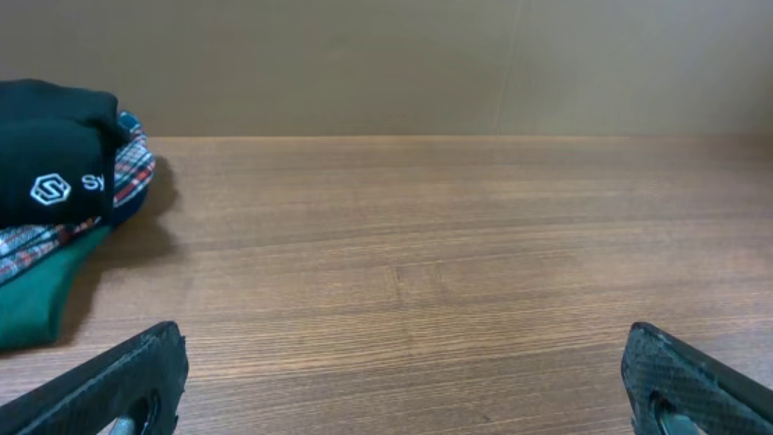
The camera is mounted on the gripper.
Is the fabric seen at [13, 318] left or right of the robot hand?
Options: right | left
left
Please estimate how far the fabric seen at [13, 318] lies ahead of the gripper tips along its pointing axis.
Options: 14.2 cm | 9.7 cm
14.2 cm
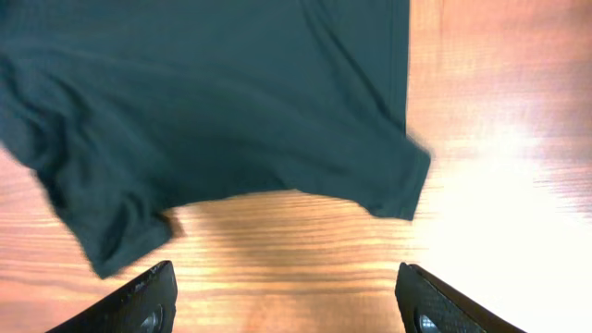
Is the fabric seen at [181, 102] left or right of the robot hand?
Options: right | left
left
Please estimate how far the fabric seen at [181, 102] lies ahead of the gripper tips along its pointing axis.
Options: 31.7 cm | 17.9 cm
31.7 cm
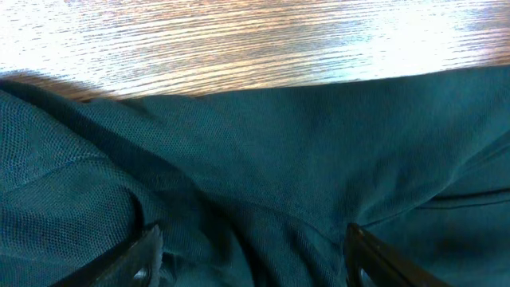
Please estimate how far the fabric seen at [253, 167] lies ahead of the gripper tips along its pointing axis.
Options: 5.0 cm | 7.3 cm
5.0 cm
